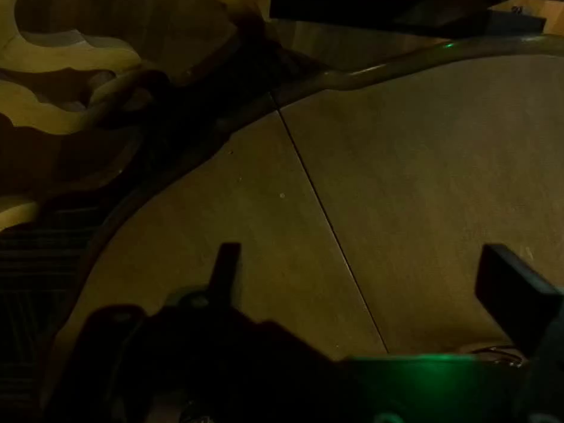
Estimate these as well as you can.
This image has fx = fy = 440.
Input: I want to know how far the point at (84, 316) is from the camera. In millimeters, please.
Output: 535 millimeters
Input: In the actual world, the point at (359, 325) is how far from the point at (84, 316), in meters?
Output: 0.334 meters
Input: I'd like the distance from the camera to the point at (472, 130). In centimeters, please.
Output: 44.6 centimeters
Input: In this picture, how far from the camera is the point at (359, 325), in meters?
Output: 0.516 meters
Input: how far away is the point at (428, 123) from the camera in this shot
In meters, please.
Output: 0.447 meters
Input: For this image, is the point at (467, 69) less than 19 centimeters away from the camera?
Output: no
